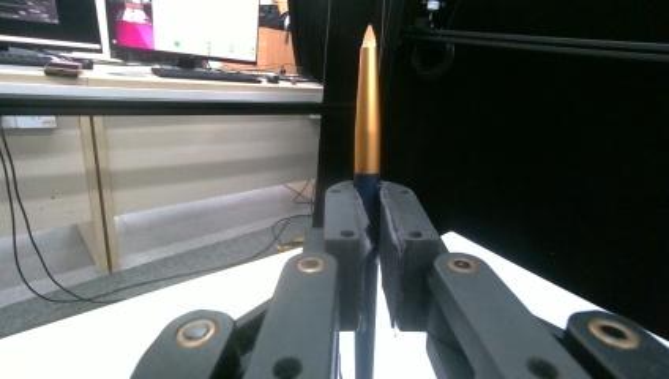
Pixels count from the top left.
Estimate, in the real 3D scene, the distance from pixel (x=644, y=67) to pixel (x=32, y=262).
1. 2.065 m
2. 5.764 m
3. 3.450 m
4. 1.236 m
1.
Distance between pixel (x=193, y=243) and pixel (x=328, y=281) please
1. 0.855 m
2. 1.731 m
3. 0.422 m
2.
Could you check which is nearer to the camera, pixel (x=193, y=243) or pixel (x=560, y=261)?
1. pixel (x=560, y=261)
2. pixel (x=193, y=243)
1.
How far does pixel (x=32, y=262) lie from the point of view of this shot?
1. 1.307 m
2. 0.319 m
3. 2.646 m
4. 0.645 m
1.
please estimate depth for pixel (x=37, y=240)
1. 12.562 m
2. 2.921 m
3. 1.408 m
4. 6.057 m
3.
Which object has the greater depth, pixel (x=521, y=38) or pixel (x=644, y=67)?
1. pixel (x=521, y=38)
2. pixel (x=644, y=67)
1.
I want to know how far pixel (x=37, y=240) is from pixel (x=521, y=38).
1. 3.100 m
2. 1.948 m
2.
